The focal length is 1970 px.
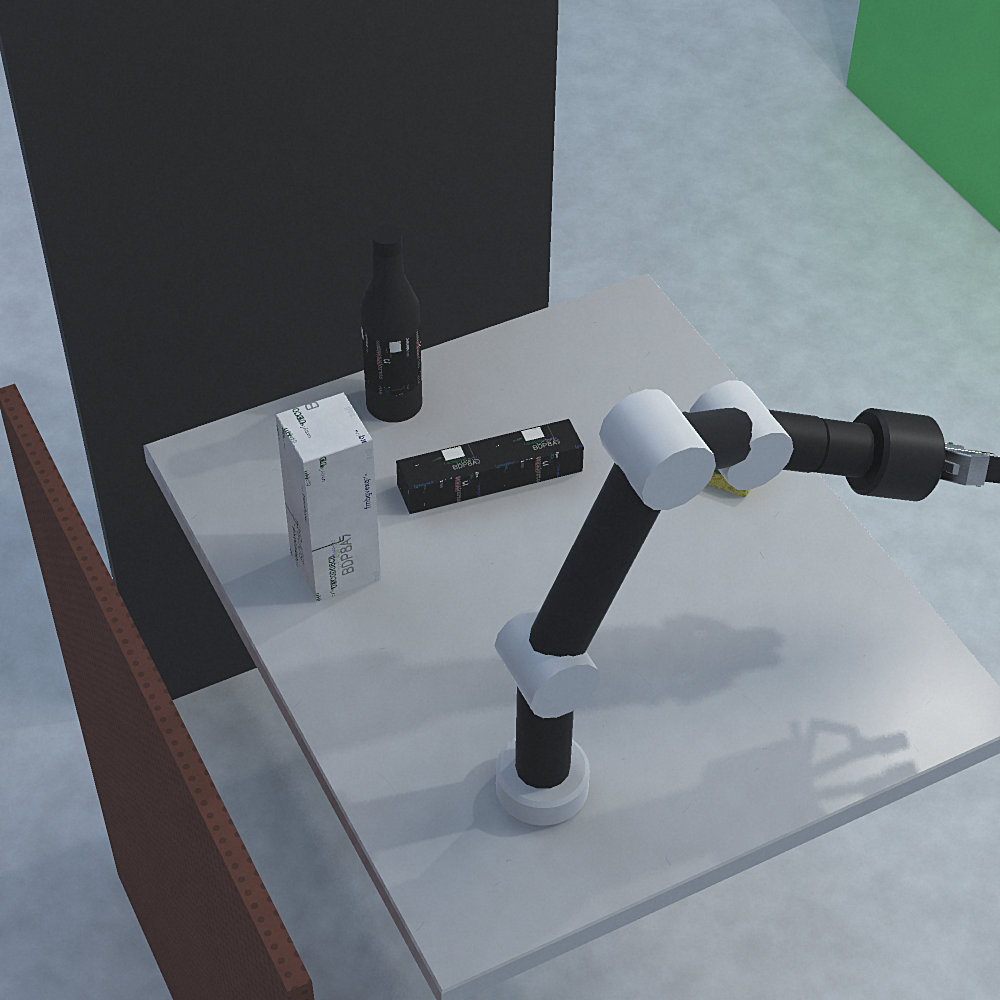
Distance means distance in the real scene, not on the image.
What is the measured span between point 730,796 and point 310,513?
1.512 feet

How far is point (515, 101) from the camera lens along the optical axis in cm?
231.3

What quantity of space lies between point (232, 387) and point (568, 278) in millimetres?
1096

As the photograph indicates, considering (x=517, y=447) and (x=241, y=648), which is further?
(x=241, y=648)

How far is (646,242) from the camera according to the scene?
3.449 meters

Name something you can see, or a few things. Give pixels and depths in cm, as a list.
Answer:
- bottle (391, 333): 198.6 cm

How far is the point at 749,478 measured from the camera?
1.644 meters

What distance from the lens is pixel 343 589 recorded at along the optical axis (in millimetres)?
1917

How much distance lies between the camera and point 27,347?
3.257 m

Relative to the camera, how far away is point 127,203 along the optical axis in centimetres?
214.8

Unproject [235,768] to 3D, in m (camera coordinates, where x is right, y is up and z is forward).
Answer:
(-0.361, -0.367, 2.691)

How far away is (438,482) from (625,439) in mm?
512

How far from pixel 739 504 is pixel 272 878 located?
3.040ft

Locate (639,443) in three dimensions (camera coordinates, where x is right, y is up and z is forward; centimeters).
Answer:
(10.4, 4.2, 147.2)

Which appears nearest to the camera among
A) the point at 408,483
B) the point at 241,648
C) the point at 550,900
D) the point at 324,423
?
the point at 550,900

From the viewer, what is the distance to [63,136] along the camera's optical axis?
6.729 feet

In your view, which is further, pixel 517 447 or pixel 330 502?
pixel 517 447

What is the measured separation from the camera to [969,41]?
3363 millimetres
